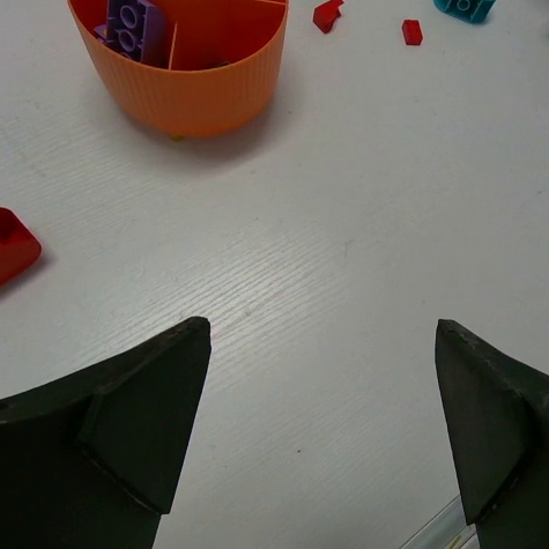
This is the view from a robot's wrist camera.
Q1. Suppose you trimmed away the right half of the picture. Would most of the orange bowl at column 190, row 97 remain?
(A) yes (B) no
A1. A

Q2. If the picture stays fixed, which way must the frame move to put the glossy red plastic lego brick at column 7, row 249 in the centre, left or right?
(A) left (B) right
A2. A

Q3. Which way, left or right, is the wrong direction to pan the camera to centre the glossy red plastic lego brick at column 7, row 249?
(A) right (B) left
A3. A

